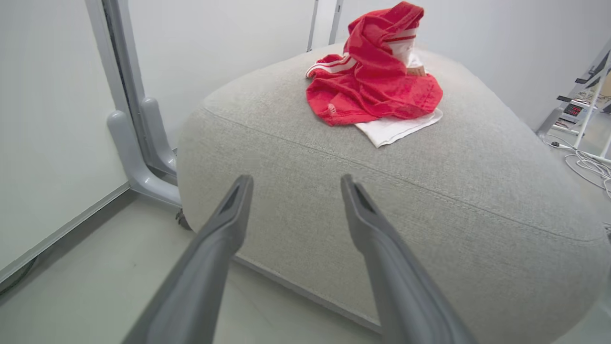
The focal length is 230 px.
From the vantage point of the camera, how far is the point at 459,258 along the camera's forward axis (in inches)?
8.92

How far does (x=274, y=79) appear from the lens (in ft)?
1.220

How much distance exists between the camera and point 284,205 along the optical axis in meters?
0.282

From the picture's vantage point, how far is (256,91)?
1.097 feet

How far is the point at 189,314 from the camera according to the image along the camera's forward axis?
0.182ft

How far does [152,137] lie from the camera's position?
1.806ft

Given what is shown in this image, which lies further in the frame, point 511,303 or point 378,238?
point 511,303

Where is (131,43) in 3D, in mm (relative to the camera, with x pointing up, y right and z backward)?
(233, -330, -443)

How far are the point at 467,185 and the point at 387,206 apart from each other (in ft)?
0.270

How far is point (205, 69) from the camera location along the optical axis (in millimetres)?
659

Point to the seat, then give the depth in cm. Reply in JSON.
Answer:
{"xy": [429, 201], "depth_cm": 23.1}

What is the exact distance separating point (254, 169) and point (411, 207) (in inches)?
7.02

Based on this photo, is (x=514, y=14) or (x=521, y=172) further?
(x=514, y=14)

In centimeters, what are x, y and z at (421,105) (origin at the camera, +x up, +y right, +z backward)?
(7.2, 14.6, -28.8)

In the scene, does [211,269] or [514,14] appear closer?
[211,269]

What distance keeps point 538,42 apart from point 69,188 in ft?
5.062

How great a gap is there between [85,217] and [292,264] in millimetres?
438

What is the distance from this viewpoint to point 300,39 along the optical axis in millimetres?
1216
